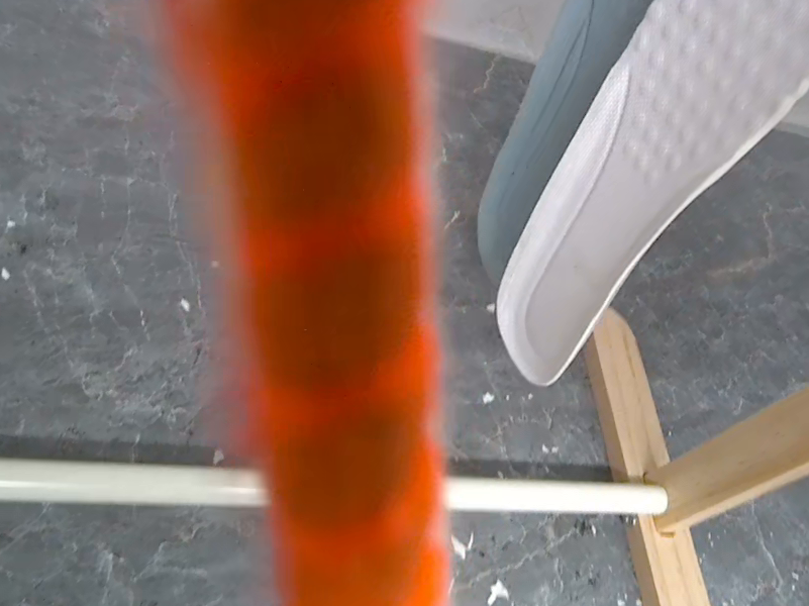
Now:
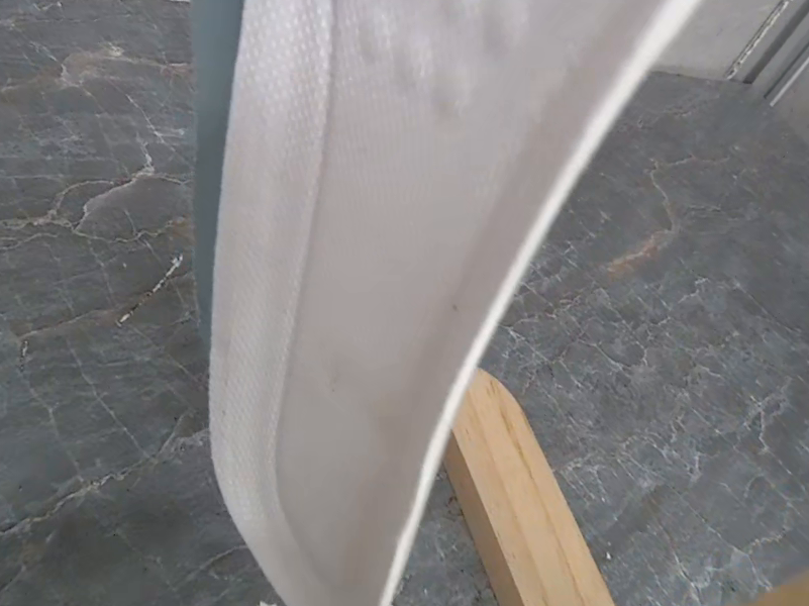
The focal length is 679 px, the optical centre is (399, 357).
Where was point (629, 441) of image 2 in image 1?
[698, 380]
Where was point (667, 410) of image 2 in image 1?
[729, 370]
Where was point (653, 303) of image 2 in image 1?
[740, 304]
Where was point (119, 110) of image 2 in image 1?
[429, 116]
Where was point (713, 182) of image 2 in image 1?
out of view
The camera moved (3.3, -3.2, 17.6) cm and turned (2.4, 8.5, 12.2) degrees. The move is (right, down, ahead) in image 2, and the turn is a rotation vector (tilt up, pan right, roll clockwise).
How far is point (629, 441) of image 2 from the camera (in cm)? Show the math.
Same point in image 1: (698, 380)
Lens distortion: small
With the camera's turn undone = (698, 380) rotated by (-2.4, -8.5, -12.2) degrees = (586, 356)
Shift in y = 356 - 441 = -85 px
Pixels from centre = 356 - 357 = -1 px
Depth = (focal length × move down - pixels from centre × move ahead) / shift = (679 × (-3.2) - (-1) × 17.6) / (-85) = (-2172.8 - (-17.6)) / (-85) = -2155.2 / (-85) = 25.4 cm
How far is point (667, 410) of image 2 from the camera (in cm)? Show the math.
Same point in image 1: (729, 370)
Lens distortion: small
With the camera's turn undone = (729, 370) rotated by (-2.4, -8.5, -12.2) degrees = (611, 341)
Shift in y = 341 - 410 = -69 px
Pixels from centre = 341 - 357 = -16 px
Depth = (focal length × move down - pixels from centre × move ahead) / shift = (679 × (-3.2) - (-16) × 17.6) / (-69) = (-2172.8 - (-281.6)) / (-69) = -1891.2 / (-69) = 27.4 cm
